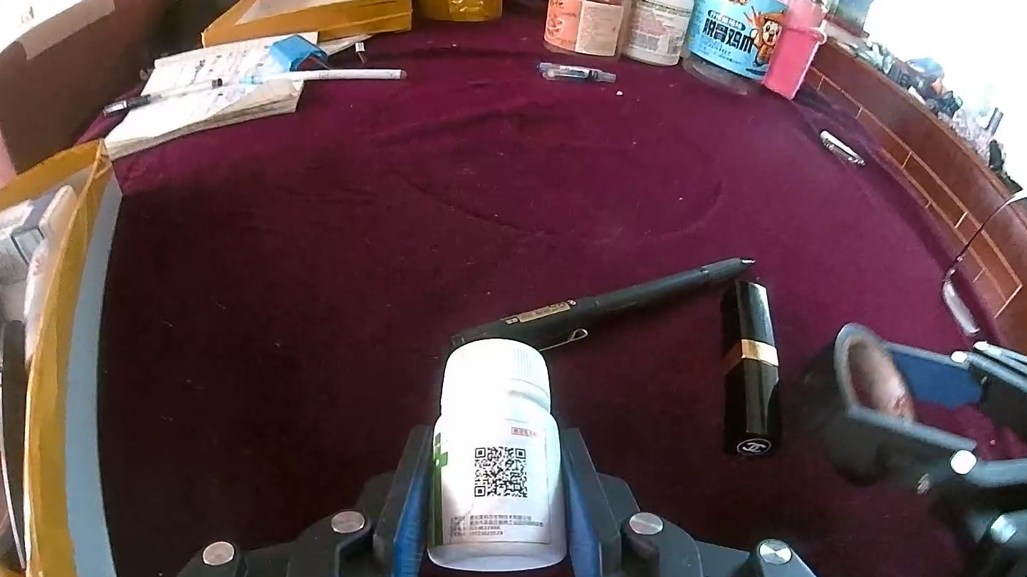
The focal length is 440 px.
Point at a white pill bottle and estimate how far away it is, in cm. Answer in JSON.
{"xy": [498, 487], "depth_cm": 9.1}
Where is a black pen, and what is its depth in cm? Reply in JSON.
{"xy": [557, 324], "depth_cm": 15.0}
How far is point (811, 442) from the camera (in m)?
0.137
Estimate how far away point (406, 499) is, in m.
0.085
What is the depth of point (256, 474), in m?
0.117
